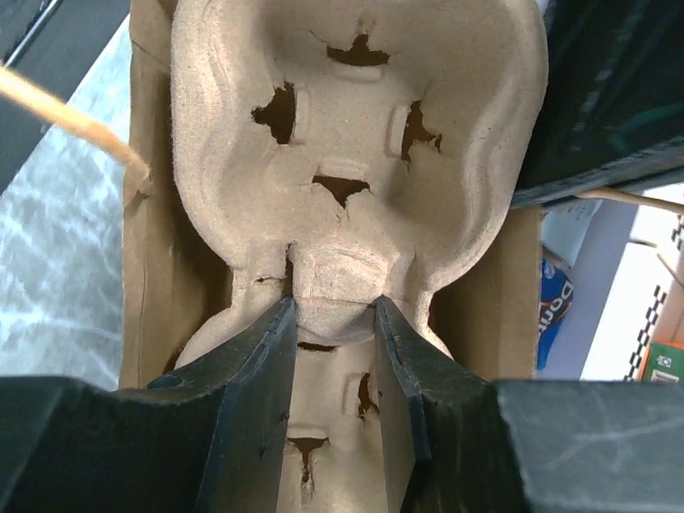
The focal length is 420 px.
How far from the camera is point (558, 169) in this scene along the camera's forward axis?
122 millimetres

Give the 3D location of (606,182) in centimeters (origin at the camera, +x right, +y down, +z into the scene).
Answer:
(7.2, -2.0, 11.7)

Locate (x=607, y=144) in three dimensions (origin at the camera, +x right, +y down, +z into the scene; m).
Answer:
(0.068, -0.029, 0.110)

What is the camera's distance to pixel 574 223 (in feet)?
2.144

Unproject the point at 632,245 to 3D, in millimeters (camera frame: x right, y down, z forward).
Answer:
(274, -9, 405)

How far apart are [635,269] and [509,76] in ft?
1.197

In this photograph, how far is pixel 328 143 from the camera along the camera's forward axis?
16.2 cm

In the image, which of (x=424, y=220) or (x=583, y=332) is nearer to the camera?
(x=424, y=220)

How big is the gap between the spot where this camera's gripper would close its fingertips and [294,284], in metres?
0.018

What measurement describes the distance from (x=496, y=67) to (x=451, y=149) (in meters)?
0.028

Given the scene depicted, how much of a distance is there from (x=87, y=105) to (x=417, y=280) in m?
0.297

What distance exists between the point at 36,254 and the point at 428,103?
30.4cm

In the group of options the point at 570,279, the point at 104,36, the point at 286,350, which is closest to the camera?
the point at 286,350

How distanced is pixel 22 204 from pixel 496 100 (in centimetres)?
32.4

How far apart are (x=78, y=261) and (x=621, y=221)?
53.1 cm

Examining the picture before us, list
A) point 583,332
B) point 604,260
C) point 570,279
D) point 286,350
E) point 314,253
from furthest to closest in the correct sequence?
point 570,279 → point 604,260 → point 583,332 → point 314,253 → point 286,350

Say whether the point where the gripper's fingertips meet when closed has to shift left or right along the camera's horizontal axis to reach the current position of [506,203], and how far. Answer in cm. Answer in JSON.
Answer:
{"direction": "right", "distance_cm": 5.5}

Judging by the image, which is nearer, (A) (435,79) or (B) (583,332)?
(A) (435,79)

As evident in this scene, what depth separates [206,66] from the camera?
11.5 centimetres

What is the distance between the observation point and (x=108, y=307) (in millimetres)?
337

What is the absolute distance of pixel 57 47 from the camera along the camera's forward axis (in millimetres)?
295

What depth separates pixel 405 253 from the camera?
0.489 feet

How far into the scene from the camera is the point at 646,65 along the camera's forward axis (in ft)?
0.335

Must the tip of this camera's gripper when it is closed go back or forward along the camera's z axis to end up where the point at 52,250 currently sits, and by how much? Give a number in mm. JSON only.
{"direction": "forward", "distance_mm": 160}

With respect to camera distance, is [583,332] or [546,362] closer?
[583,332]

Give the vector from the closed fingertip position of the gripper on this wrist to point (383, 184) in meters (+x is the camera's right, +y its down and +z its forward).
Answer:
(0.018, -0.046, 0.015)

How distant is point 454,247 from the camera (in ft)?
0.464
